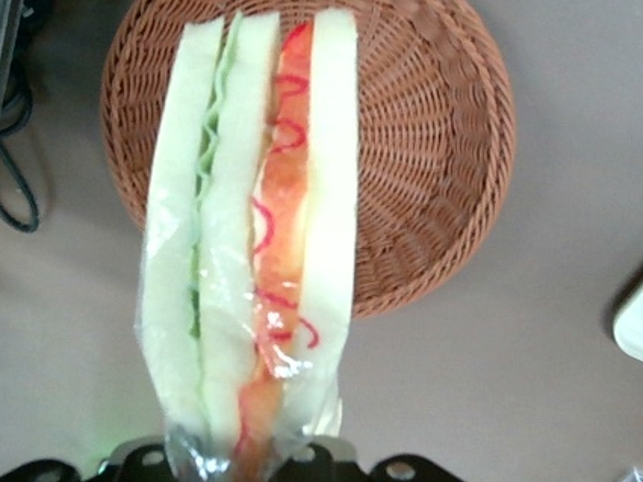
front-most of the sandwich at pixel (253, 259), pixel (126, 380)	The sandwich at pixel (253, 259)
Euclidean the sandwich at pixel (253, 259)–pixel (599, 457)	58 cm
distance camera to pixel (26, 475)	11 cm
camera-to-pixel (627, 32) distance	39 cm
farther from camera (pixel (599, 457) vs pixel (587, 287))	Pixel (599, 457)
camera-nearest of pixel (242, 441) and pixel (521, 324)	Pixel (242, 441)
